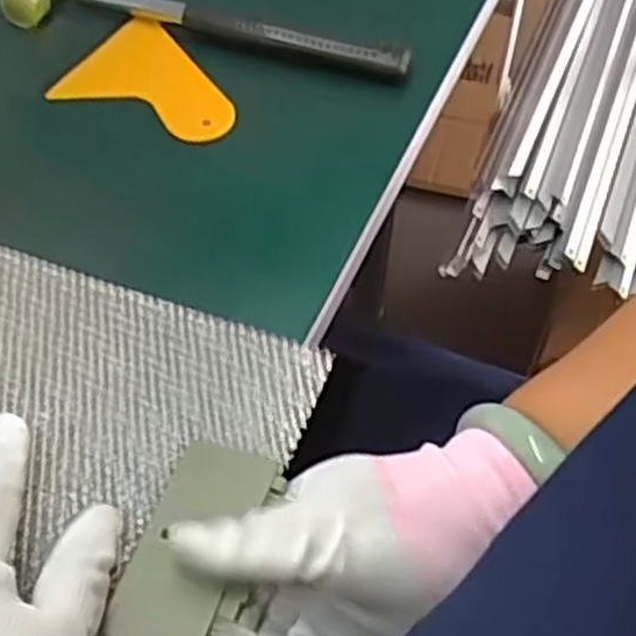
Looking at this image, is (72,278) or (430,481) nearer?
(430,481)

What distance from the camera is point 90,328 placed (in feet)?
1.284

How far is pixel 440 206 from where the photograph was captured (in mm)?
1396

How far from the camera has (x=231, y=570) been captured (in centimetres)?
30.2

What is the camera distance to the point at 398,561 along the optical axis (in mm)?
301

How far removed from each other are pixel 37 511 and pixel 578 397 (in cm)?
21.8

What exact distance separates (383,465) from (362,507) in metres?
0.027

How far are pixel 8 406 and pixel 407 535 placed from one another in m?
0.184

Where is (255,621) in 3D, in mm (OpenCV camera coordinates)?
(-24, 115, 322)

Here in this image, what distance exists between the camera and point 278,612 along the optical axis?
1.095ft

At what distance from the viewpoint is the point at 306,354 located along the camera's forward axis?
14.82 inches

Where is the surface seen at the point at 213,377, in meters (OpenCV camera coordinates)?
(-0.047, 0.026, 0.380)

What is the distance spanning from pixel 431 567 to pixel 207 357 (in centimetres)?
14.1

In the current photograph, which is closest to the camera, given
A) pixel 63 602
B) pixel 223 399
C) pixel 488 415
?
pixel 63 602

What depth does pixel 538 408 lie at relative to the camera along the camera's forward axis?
326 mm

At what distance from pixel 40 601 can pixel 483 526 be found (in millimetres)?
160

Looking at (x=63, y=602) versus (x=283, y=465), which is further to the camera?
(x=283, y=465)

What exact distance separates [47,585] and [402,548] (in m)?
0.128

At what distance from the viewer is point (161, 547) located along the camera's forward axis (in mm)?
329

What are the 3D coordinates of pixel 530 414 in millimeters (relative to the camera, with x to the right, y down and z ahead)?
(82, 37, 327)

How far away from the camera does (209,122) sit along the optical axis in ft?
1.525

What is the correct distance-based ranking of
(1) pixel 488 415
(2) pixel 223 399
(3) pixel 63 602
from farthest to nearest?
(2) pixel 223 399, (1) pixel 488 415, (3) pixel 63 602

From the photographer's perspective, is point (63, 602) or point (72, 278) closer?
point (63, 602)
